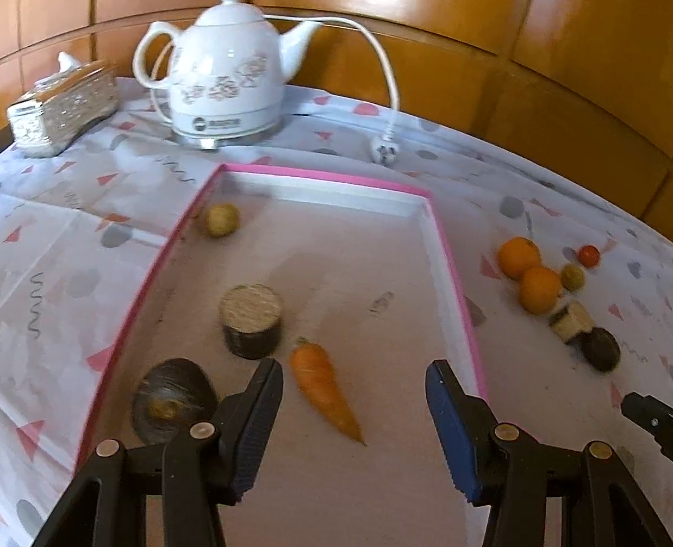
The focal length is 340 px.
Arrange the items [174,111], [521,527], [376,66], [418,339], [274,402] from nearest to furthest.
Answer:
1. [521,527]
2. [274,402]
3. [418,339]
4. [174,111]
5. [376,66]

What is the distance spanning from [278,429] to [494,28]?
515 millimetres

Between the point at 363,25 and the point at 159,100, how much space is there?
1.063ft

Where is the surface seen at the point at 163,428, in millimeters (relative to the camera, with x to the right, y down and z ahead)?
(-76, 67, 120)

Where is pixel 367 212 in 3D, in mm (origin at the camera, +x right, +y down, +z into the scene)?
(27, -54, 292)

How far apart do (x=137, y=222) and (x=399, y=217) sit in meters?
0.23

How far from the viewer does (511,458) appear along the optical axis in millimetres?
63

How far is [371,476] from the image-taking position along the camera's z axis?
14.2 centimetres

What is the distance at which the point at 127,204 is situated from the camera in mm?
263

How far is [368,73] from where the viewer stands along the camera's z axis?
1.390 ft

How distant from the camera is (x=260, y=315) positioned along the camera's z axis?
0.555 feet

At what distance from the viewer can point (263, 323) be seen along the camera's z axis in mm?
166

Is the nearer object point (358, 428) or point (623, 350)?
point (358, 428)

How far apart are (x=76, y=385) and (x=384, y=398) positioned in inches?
7.24

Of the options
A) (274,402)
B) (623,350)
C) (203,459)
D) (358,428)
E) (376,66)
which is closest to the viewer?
(203,459)

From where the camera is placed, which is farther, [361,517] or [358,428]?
[358,428]

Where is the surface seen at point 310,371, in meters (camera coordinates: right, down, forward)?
(-0.014, 0.050, 0.167)

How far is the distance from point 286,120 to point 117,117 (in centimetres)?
29.1

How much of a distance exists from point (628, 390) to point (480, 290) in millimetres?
182

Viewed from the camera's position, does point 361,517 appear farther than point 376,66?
No

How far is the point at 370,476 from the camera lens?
142mm

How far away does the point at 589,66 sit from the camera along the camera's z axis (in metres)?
0.31

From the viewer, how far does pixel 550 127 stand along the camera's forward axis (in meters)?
0.40
